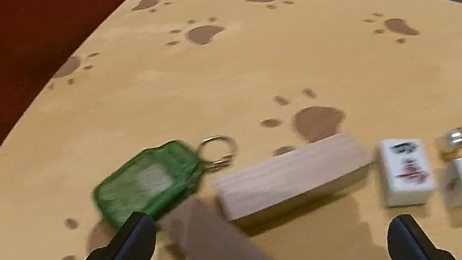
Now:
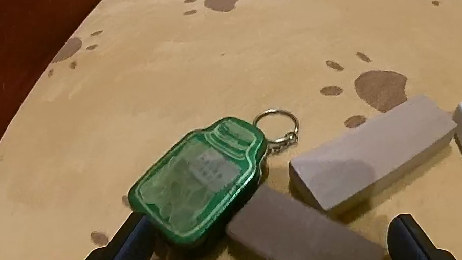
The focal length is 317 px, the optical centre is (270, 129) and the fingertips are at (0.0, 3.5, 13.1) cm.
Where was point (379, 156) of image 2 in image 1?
[287, 183]
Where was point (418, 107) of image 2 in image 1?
[337, 142]
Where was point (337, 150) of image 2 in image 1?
[255, 174]
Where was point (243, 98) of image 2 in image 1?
[197, 124]
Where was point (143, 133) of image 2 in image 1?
[113, 148]
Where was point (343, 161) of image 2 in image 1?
[256, 184]
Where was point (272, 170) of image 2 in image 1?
[207, 184]
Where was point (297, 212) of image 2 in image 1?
[212, 221]
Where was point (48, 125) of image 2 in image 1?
[43, 133]
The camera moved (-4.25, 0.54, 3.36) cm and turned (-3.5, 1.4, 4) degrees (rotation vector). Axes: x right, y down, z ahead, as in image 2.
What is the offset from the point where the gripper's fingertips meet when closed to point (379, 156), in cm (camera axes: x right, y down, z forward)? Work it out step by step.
Same point in image 1: (287, 183)
Lens distortion: small
Corrected for the turn = (287, 183) rotated by (3.5, -1.4, -4) degrees = (282, 162)
Disparity in x = 282 − 379 = -97 px
Pixels from centre = 282 − 270 = 12 px
Depth = (focal length × move right − pixels from centre × move ahead) ÷ disparity = (317 × (-4.25) − 12 × 3.36) ÷ (-97) = (-1347.25 − 40.32) ÷ (-97) = -1387.57 ÷ (-97) = 14.3 cm
Right of the camera ≈ 5.2 cm
Down from the camera ≈ 1.3 cm
From the fingertips = (right, down, depth) − fingertips = (5.2, 1.3, 14.3) − (0.0, 3.5, 13.1) = (5.2, -2.2, 1.2) cm
Would closing now pinch that exact spot? no
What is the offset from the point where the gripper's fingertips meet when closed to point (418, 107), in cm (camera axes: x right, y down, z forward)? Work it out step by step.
Same point in image 1: (337, 142)
Lens distortion: too large to triangulate
Estimated depth ≈ 15.7 cm
Right of the camera ≈ 8.0 cm
Down from the camera ≈ -1.2 cm
From the fingertips = (right, down, depth) − fingertips = (8.0, -1.2, 15.7) − (0.0, 3.5, 13.1) = (8.0, -4.7, 2.6) cm
Would closing now pinch that exact spot? no
